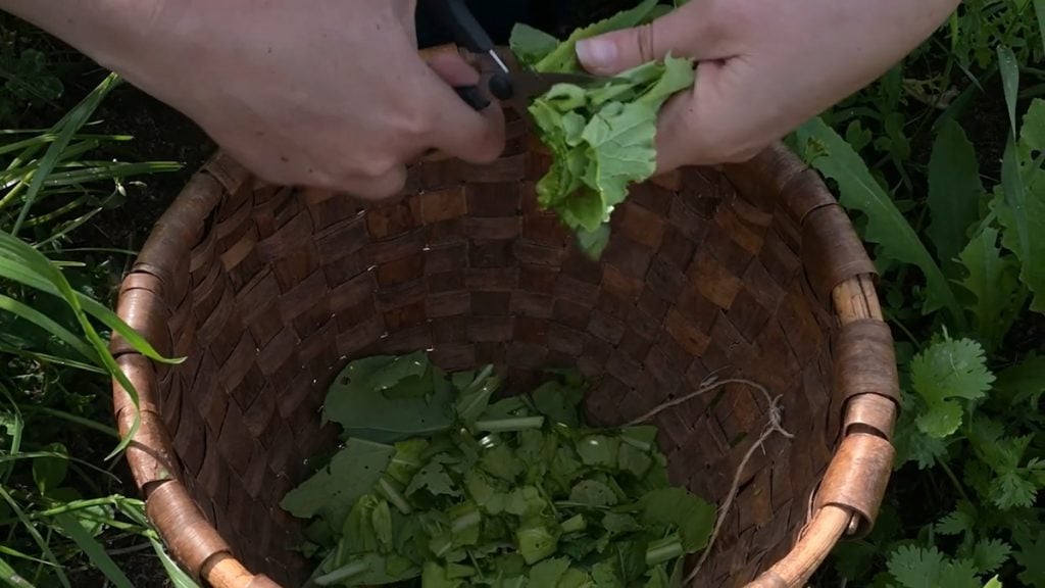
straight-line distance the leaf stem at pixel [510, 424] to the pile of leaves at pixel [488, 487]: 4.3 cm
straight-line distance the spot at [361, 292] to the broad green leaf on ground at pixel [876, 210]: 27.3 cm
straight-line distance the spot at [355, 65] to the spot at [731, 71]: 15.5 cm
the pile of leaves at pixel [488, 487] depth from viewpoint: 88.8 cm
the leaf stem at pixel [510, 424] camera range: 91.7 cm
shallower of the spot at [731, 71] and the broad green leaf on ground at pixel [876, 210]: The spot at [731, 71]
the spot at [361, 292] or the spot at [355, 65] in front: The spot at [355, 65]
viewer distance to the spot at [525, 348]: 96.8 cm
